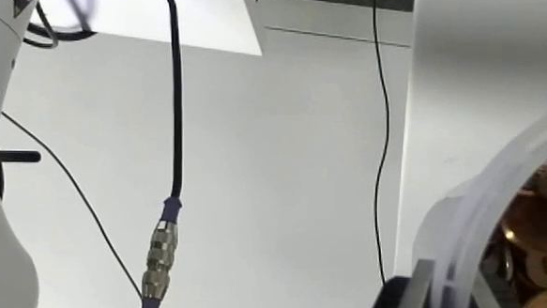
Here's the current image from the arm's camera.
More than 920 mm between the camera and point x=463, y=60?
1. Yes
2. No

2. No

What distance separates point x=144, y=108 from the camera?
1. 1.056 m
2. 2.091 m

2. 2.091 m

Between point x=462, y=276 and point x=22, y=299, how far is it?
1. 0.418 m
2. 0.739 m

1. 0.418 m

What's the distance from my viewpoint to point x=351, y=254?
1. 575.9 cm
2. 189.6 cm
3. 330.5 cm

2. 189.6 cm

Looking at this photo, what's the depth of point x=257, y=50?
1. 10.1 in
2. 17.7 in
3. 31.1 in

3. 31.1 in

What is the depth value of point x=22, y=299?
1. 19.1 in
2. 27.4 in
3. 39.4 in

1. 19.1 in

